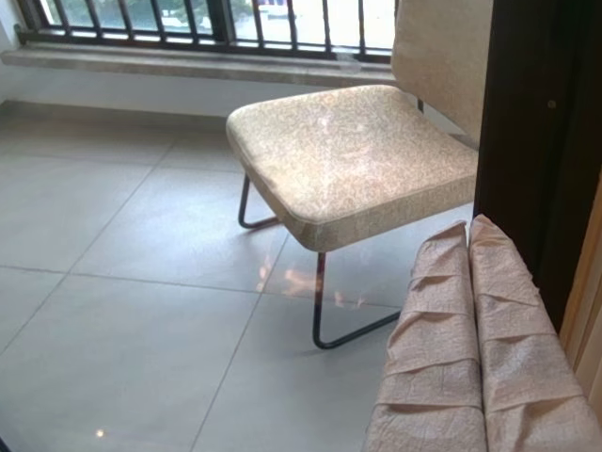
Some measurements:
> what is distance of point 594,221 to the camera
The camera is 53.4 centimetres from point 594,221.
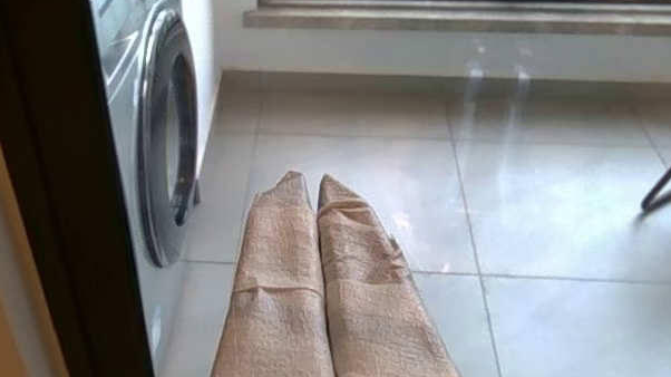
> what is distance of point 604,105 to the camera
The camera is 226.4 centimetres from point 604,105.
